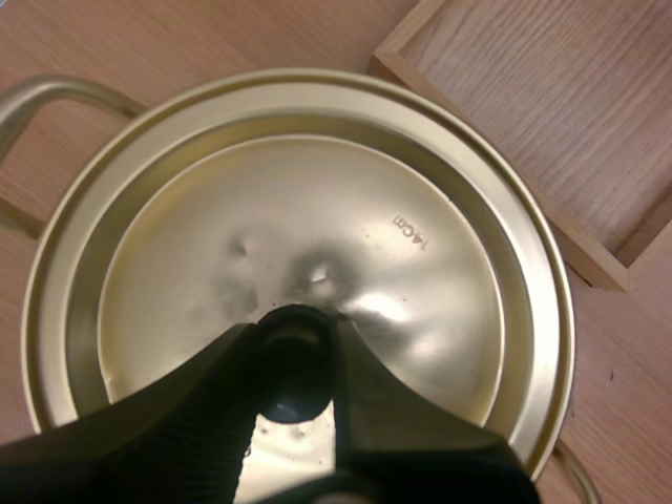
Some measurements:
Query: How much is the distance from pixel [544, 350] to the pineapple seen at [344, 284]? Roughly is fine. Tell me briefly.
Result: No pineapple in view, so I can't say.
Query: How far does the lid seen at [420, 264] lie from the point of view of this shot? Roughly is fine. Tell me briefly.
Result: The lid seen at [420, 264] has a depth from the camera of 6 inches.
